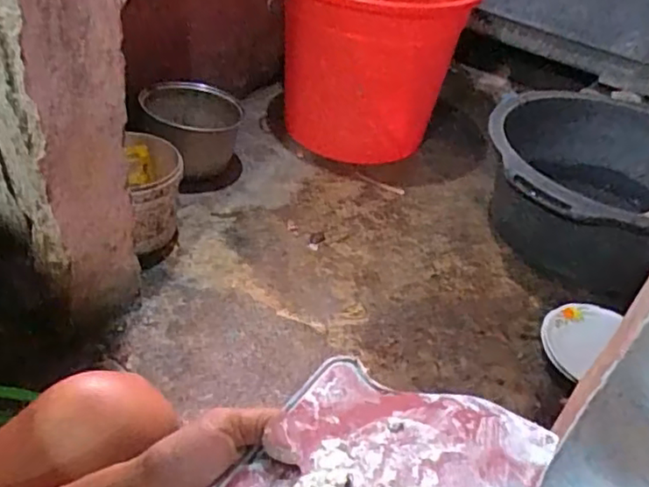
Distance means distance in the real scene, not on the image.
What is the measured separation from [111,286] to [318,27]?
2.390ft

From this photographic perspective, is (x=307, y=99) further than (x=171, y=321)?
Yes

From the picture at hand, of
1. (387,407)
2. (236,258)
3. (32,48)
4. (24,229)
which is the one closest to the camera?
(387,407)

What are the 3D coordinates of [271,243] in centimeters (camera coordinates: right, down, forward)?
(-10.7, -0.1, 123.7)

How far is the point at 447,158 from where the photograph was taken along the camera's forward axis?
1.555 meters

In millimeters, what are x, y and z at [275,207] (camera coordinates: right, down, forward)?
(-106, -78, 1315)

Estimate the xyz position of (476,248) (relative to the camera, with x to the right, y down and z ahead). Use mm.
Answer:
(328, 10, 1338)

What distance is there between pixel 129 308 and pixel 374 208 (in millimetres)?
605

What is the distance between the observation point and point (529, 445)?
1.157ft

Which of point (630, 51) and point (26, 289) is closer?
point (26, 289)

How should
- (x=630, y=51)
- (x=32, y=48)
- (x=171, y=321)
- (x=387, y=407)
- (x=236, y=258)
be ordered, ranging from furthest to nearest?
(x=630, y=51)
(x=236, y=258)
(x=171, y=321)
(x=32, y=48)
(x=387, y=407)

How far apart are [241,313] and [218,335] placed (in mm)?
73

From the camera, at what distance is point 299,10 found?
128.9 cm

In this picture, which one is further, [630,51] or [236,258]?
[630,51]

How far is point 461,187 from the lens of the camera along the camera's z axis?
59.77 inches

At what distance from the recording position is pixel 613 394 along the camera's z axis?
1.292ft

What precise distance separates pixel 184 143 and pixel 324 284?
0.415m

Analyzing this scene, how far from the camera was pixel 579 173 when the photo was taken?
1.605 meters

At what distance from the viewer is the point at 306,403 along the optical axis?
1.230ft

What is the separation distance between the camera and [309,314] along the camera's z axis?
1099 mm

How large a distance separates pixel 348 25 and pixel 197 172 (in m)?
0.446

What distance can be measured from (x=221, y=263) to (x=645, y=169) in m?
1.138

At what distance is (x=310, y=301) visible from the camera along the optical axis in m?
1.122
